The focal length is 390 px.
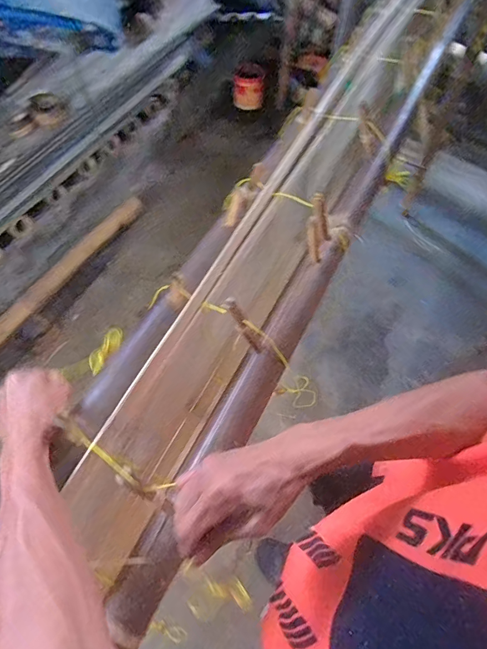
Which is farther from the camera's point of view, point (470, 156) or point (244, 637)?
point (470, 156)

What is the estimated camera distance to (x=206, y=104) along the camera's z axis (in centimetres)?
167.3

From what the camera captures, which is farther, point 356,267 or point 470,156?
point 470,156

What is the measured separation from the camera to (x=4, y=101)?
1.058 meters

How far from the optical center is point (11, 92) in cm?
105.2

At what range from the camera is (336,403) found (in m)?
1.313

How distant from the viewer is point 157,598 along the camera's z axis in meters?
0.351

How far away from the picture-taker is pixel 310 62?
5.821ft

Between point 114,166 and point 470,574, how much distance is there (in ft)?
5.027

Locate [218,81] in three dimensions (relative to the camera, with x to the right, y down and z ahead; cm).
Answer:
(-10.6, -104.2, 166.1)

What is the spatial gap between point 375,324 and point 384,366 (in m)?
0.162

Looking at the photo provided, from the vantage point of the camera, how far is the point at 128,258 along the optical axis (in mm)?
1441

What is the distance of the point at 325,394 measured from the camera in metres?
1.318

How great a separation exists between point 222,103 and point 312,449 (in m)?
1.802

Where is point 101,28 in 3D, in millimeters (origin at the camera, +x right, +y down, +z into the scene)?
(-382, -798, 1045)

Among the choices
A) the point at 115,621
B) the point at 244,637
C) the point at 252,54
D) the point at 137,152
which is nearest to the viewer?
the point at 115,621

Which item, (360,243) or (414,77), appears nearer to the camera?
(414,77)

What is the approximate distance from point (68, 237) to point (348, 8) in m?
1.237

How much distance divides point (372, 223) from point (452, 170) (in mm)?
541

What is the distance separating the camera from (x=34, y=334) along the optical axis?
4.400 feet

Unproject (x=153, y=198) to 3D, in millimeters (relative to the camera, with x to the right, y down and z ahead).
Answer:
(-371, -517, 1595)

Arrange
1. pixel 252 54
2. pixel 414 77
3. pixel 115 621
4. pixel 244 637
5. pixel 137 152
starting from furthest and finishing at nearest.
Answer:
1. pixel 252 54
2. pixel 137 152
3. pixel 414 77
4. pixel 244 637
5. pixel 115 621

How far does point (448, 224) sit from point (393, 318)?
22.69 inches
